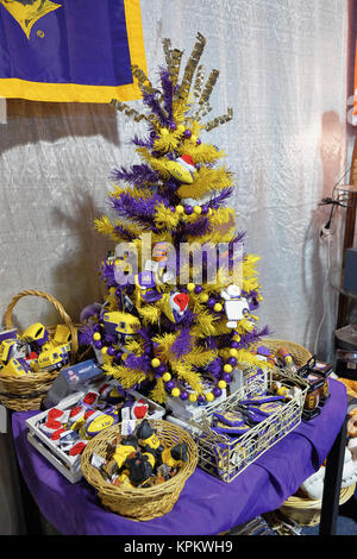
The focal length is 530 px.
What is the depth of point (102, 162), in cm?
181.2
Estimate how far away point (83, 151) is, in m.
1.775
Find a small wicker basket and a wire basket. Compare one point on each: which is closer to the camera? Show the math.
Small wicker basket: at (137, 495), depth ≈ 110.1 cm
Wire basket: at (256, 437), depth ≈ 136.2 cm
Comparison: 110.1 < 136.2
Answer: small wicker basket
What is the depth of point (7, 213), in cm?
169.3
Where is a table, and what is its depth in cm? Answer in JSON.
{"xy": [200, 488], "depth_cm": 124.3}
